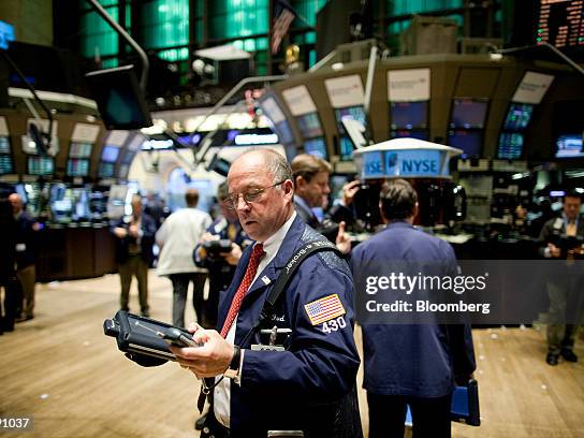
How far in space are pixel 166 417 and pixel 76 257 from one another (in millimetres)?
6533

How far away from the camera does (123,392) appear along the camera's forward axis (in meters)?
3.70

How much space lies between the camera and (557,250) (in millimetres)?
4118

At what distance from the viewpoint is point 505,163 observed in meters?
7.62

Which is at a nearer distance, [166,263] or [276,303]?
[276,303]

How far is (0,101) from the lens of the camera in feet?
15.4

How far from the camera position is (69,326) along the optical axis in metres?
5.63

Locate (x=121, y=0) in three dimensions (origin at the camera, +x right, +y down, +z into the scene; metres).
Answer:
(-1.12, -1.44, 3.03)

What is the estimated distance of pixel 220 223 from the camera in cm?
387

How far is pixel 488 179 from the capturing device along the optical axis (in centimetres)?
640

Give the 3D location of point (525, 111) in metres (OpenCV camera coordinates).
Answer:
(4.29, -1.98, 8.42)

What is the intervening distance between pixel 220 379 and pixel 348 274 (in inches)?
20.3

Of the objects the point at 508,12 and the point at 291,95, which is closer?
the point at 508,12

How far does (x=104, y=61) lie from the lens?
3.32 meters

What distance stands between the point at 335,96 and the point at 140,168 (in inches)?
385

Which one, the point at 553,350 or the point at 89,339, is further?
the point at 89,339

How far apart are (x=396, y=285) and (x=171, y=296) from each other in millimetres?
5993

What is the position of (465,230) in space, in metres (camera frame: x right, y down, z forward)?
(2.20, 0.14, 5.82)

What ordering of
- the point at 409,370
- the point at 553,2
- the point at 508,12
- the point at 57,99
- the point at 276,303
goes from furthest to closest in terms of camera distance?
1. the point at 57,99
2. the point at 508,12
3. the point at 553,2
4. the point at 409,370
5. the point at 276,303

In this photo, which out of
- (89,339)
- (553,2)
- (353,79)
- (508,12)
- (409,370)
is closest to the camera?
(409,370)

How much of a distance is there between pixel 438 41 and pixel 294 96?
3.48m

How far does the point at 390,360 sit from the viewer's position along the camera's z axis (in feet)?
6.85

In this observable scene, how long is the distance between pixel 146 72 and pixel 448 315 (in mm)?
2255
